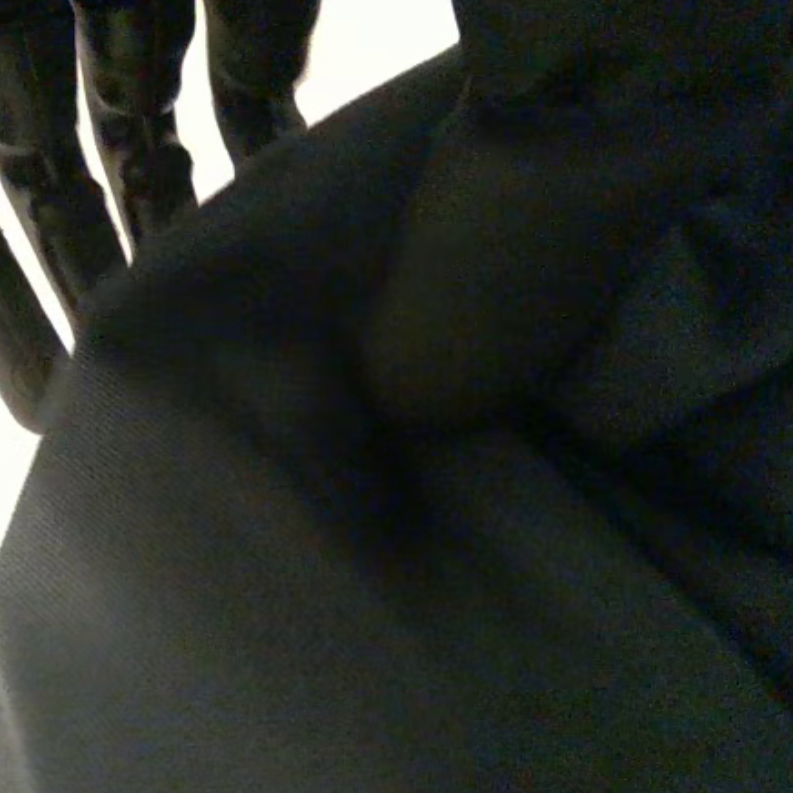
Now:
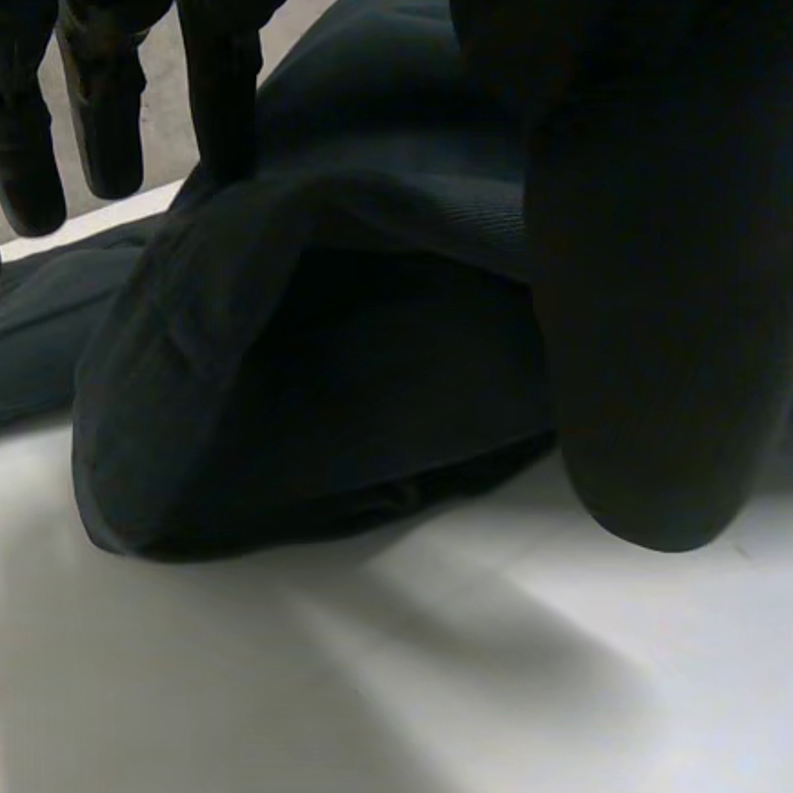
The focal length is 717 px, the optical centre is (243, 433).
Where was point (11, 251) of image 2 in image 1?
[228, 168]
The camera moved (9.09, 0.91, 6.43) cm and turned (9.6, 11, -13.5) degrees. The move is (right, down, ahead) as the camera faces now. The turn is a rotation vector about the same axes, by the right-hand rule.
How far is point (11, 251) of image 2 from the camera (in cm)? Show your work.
Match in image 1: (228, 168)
Lens distortion: small
Corrected for the turn = (228, 168) rotated by (-9.6, -11, 13.5) degrees = (140, 282)
Shift in x = 140 - 11 = 129 px
Pixels from centre = 140 - 243 = -103 px
Depth = (focal length * move right - pixels from centre * move ahead) / shift = (717 * 9.09 - (-103) * 6.43) / 129 = (6517.53 - (-662.29)) / 129 = 7179.82 / 129 = 55.7 cm
